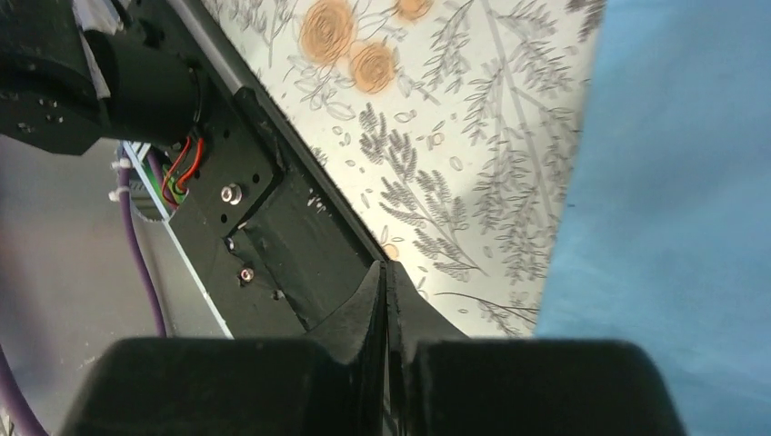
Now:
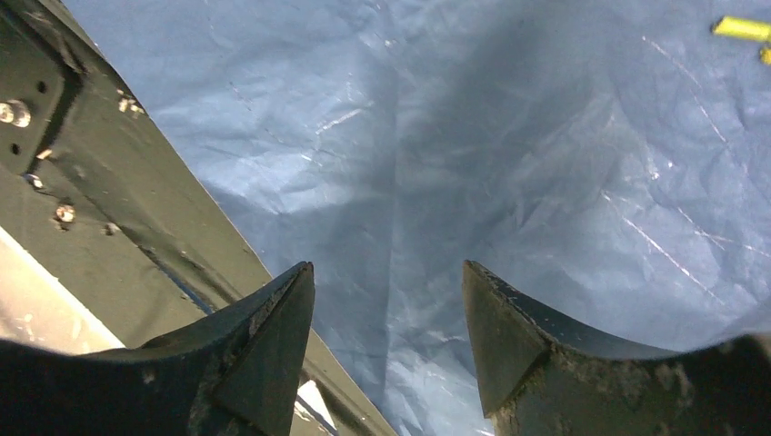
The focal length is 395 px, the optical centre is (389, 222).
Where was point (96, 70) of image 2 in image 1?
[296, 170]
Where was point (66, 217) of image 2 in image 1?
[247, 277]
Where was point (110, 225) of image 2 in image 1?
[278, 292]
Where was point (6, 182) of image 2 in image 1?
[209, 240]
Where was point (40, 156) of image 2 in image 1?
[239, 226]
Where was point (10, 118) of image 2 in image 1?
[229, 198]
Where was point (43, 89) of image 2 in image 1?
[256, 180]
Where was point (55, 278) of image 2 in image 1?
[224, 321]
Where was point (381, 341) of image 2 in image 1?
out of view
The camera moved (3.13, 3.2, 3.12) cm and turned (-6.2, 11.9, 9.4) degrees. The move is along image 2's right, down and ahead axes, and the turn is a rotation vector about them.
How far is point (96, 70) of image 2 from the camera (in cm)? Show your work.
In image 1: (296, 170)
Lens distortion: small
Without the rotation = (296, 170) rotated by (6.2, -11.9, -9.4) degrees = (189, 145)
Shift in x = 189 − 96 = 93 px
Pixels from centre = 189 − 389 = -200 px
Depth = (focal length × move right − pixels from centre × move ahead) / shift = (395 × 3.13 − (-200) × 3.12) / 93 = (1236.35 − (-624)) / 93 = 1860.35 / 93 = 20.0 cm
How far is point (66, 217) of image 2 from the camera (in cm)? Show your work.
In image 1: (247, 277)
Lens distortion: small
Without the rotation = (247, 277) rotated by (6.2, -11.9, -9.4) degrees = (157, 269)
Shift in x = 157 − 66 = 91 px
Pixels from centre = 157 − 389 = -232 px
Depth = (focal length × move right − pixels from centre × move ahead) / shift = (395 × 3.13 − (-232) × 3.12) / 91 = (1236.35 − (-723.84)) / 91 = 1960.19 / 91 = 21.5 cm
